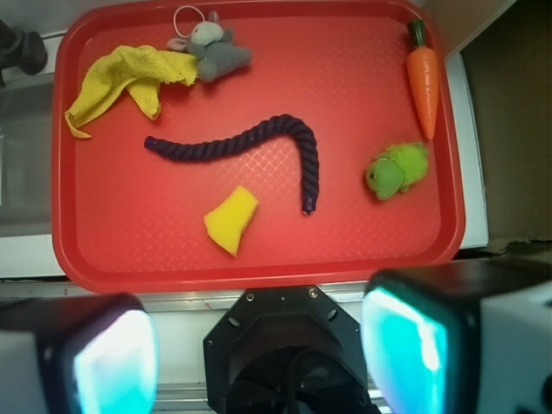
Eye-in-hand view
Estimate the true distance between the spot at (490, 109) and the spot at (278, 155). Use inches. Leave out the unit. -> 9.0
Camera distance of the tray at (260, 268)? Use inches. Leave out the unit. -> 10.9
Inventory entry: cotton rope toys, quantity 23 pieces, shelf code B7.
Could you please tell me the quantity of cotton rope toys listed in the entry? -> 23 pieces.
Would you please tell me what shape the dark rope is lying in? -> It is bent like a hook, running sideways and then turning down at the right.
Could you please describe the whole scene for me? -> A red tray holds several small items: a yellow cloth, a grey plush mouse, a dark twisted rope, a yellow sponge-like piece, a carrot and a small green plush toy. A metal sink is partly visible at the left, and brown cardboard is at the right. Two gripper fingers with glowing cyan surfaces reach in from the bottom of the view.
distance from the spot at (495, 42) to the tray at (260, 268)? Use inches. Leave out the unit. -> 13.0
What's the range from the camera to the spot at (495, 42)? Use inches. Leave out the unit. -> 10.8
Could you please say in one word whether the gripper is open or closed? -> Open.
